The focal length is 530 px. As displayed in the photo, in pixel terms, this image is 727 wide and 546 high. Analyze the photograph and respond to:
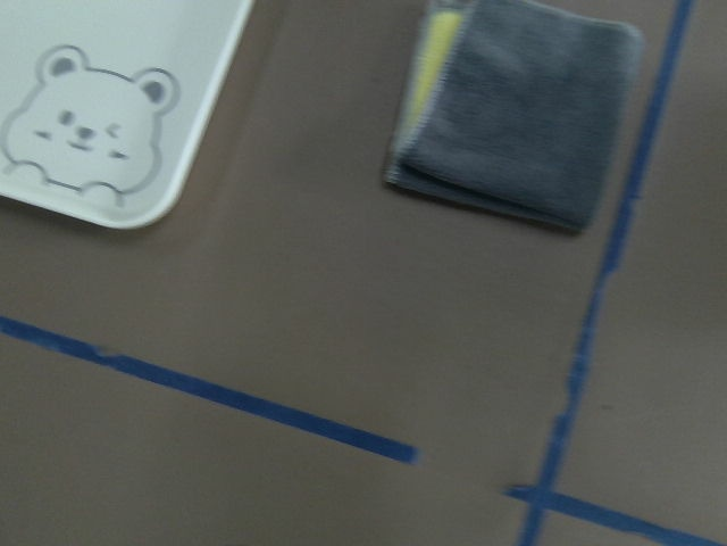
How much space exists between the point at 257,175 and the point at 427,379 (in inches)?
6.13

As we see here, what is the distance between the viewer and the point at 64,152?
0.320 metres

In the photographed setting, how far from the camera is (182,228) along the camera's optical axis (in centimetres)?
31.2

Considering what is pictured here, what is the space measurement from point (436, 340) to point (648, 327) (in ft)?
0.388

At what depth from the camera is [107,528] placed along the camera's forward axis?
29.1 cm

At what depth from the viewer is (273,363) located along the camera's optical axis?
11.78 inches

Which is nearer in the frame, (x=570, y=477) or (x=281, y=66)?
(x=570, y=477)

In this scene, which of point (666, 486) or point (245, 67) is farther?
point (245, 67)

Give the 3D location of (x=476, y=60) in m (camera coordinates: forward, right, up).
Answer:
(0.305, 0.065, 0.122)

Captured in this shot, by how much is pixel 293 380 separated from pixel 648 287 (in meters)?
0.207

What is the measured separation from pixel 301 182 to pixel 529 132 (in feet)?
0.440

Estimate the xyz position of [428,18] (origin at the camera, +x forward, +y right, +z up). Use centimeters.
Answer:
(31.9, 3.9, 15.3)

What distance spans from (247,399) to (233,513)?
62 mm

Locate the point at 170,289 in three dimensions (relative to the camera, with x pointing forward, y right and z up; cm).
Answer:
(30.7, -11.3, -1.1)

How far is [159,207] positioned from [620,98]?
0.274 m

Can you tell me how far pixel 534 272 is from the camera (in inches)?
11.83

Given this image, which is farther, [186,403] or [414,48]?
[414,48]

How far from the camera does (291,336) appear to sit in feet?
0.988

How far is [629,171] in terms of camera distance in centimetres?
30.4

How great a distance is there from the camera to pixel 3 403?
0.994 ft

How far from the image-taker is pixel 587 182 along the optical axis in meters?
0.292
